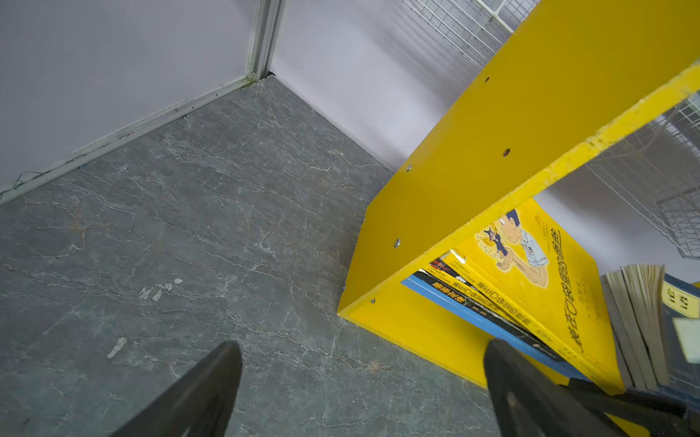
Depth estimate for the spot at [651, 242], please.
(A) 0.50 metres (B) 0.35 metres

(A) 0.50 metres

Depth estimate for the spot at [226, 305], please.
(A) 0.30 metres (B) 0.52 metres

(A) 0.30 metres

Depth estimate for the spot at [58, 185], please.
(A) 0.61 metres (B) 0.28 metres

(B) 0.28 metres

